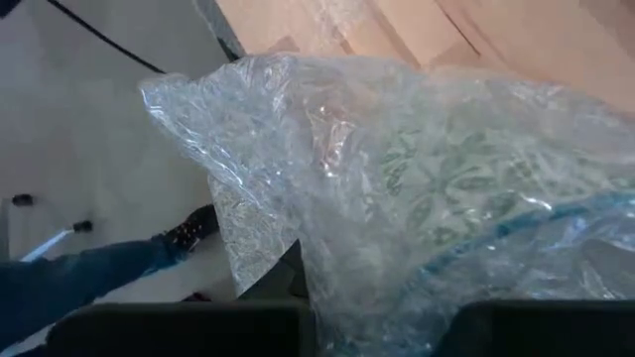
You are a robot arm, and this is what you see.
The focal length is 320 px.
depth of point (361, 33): 32.3 centimetres.
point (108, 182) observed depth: 140.6 centimetres.
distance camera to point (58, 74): 153.9 centimetres.
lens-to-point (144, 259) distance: 99.8 centimetres.
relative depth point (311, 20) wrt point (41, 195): -117.0 centimetres.
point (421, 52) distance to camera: 30.5 centimetres.
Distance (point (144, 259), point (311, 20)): 94.2 centimetres.
